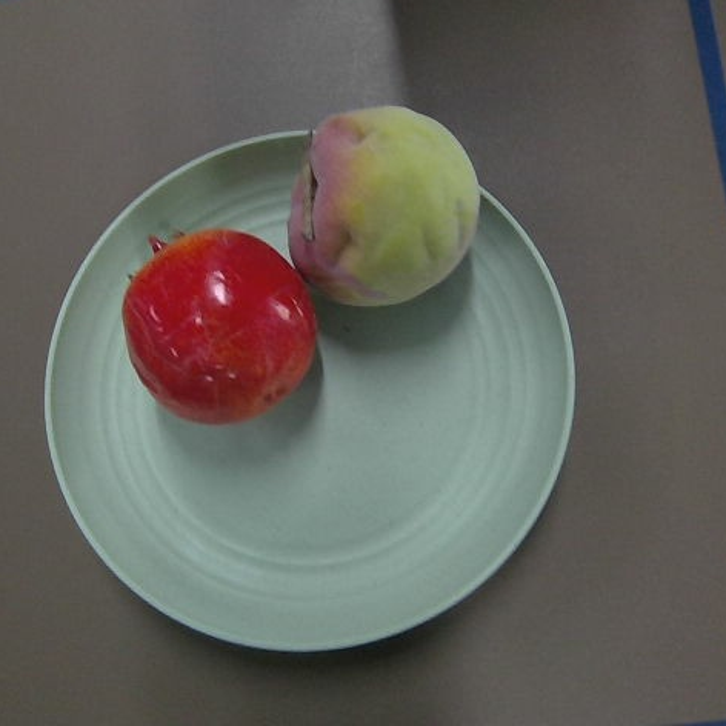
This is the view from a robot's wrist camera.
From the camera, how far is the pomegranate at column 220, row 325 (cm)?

27.0 centimetres

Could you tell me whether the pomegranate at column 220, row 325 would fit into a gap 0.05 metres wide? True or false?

false

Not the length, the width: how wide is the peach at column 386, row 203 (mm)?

75 millimetres

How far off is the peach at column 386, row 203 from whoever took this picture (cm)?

26.5 centimetres

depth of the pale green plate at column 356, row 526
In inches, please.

12.4 inches

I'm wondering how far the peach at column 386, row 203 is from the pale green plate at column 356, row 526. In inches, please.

5.6 inches

